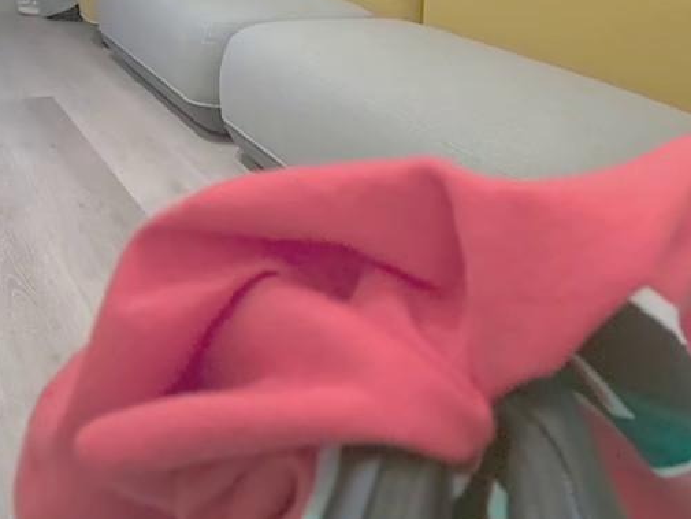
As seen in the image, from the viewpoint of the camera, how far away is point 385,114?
46.28 inches

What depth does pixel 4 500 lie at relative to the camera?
905 millimetres

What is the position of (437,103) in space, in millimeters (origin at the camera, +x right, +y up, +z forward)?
(154, 269, 1134)

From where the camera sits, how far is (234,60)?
167.3cm

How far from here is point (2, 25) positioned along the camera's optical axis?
3.10m

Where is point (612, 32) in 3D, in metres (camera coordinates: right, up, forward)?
(0.573, 0.497, 1.356)

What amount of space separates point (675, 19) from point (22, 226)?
4.561 feet

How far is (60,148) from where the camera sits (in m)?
1.88

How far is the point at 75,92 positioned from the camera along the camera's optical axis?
7.547 feet

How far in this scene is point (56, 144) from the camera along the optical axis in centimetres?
191.6

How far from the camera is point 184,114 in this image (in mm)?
2126

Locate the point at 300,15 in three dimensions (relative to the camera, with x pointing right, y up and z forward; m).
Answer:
(-0.120, 0.642, 1.781)

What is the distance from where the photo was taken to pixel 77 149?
188.4 centimetres

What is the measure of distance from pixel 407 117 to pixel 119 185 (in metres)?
0.83
